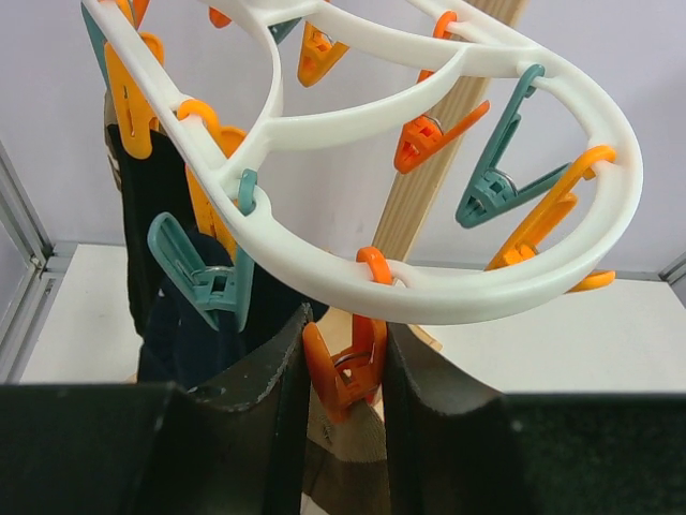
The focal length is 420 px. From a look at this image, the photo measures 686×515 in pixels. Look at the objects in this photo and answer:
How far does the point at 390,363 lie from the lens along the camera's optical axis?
0.340 feet

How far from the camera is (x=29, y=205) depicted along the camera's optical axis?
0.580 metres

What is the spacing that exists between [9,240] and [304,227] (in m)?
0.420

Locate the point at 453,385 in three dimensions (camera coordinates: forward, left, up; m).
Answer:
(0.078, -0.019, -0.023)

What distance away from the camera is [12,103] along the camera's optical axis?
1.572 ft

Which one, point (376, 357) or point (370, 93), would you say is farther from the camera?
point (370, 93)

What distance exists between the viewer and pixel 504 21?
30.5 cm

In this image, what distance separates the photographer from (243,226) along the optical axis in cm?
9.2

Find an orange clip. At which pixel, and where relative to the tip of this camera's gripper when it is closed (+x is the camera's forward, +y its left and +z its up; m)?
(348,369), offset (-0.029, -0.002, -0.013)

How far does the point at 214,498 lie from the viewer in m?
0.050

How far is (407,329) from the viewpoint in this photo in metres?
0.114

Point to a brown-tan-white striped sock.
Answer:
[359,456]

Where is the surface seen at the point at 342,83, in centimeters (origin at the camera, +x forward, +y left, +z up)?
(50.1, 0.8, 21.0)

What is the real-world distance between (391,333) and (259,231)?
45mm

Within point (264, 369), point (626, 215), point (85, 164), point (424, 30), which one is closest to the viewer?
point (264, 369)

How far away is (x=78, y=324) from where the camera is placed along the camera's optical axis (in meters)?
0.553

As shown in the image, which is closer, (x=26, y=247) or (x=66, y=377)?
(x=66, y=377)

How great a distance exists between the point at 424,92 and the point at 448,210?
1.873 ft

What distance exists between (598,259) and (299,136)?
0.275 feet
